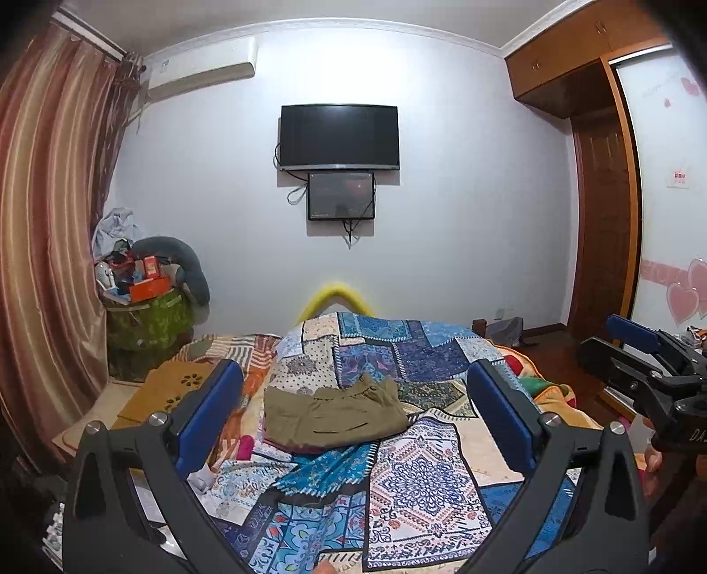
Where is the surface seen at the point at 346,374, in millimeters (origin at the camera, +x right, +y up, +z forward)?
(-26, -273, 788)

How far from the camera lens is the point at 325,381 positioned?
2.467 feet

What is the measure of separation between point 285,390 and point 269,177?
131.4 centimetres

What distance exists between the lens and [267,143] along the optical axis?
1479 millimetres

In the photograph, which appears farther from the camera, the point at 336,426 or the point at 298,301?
the point at 298,301

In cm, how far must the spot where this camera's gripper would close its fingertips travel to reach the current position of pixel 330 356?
74.5

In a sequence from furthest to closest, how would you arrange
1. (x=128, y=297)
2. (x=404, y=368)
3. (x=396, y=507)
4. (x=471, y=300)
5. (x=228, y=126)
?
(x=471, y=300)
(x=228, y=126)
(x=128, y=297)
(x=404, y=368)
(x=396, y=507)

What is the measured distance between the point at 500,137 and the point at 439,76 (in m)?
0.656

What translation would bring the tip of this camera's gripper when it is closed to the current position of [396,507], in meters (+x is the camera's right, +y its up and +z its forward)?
(0.058, -0.277, 0.149)

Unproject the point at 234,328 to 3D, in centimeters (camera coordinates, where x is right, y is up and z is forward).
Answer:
(-81.9, -30.3, 170.4)

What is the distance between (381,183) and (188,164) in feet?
4.280

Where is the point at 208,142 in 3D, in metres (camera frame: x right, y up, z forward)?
(-0.966, 0.933, 1.423)

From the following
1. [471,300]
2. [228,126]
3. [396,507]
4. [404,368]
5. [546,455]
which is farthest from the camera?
[471,300]

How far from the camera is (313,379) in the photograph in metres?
0.748

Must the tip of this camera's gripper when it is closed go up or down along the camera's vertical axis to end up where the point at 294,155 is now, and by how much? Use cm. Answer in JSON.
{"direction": "up", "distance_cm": 79.9}

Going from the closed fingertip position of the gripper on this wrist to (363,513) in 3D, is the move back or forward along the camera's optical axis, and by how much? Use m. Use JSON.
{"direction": "forward", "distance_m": 0.153}

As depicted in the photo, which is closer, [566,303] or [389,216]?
[389,216]

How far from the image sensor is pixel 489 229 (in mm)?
1773

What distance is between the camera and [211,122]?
1.392 metres

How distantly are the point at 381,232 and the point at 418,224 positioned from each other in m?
0.257

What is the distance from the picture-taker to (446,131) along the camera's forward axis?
1577 millimetres

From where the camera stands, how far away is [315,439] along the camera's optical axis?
48.3 cm

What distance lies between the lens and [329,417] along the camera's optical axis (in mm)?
543

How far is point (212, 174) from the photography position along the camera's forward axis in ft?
4.840

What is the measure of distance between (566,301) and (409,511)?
2.617 meters

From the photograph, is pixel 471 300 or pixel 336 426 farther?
pixel 471 300

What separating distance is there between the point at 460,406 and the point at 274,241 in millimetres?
1411
